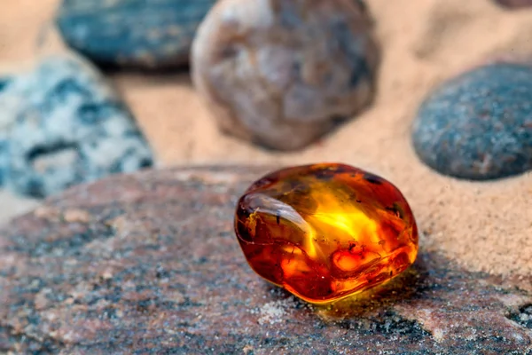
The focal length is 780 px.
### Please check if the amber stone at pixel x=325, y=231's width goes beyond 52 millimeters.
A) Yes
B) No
B)

